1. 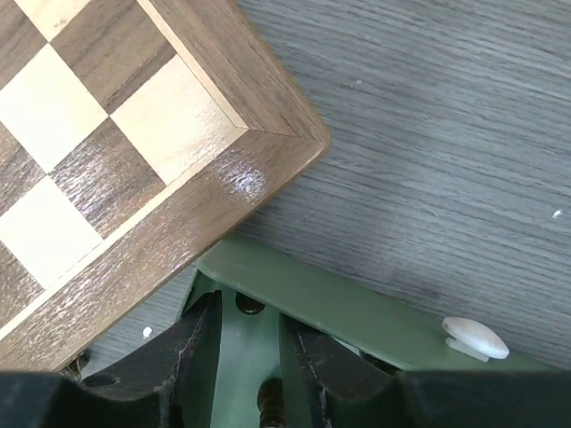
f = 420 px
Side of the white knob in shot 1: right.
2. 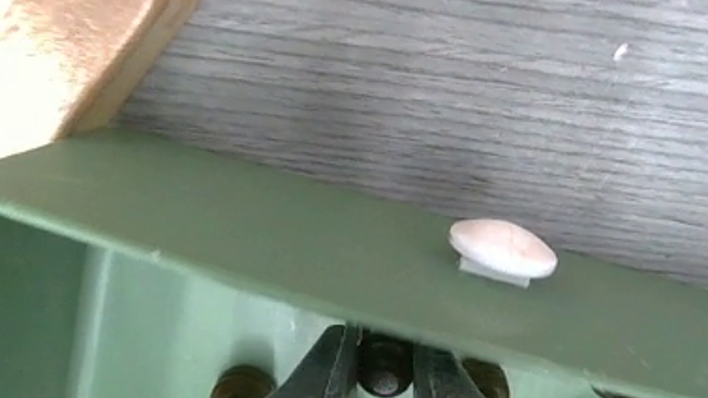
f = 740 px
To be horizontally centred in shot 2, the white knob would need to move left.
